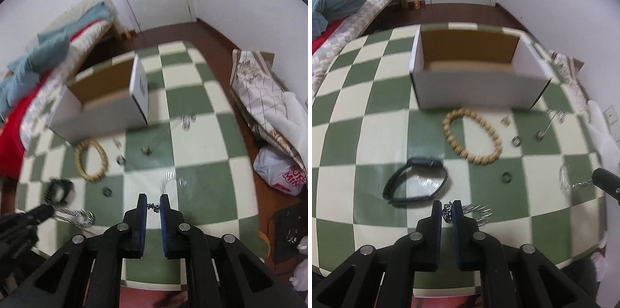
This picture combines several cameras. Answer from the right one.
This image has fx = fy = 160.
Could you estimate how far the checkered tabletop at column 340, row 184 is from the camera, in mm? 166mm
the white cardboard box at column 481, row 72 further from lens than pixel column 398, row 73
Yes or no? no
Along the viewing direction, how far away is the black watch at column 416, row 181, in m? 0.182m
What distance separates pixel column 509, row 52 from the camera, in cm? 25.3cm
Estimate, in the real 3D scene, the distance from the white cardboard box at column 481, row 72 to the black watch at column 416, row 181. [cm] 15.0cm
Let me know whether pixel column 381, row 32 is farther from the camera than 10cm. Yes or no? yes
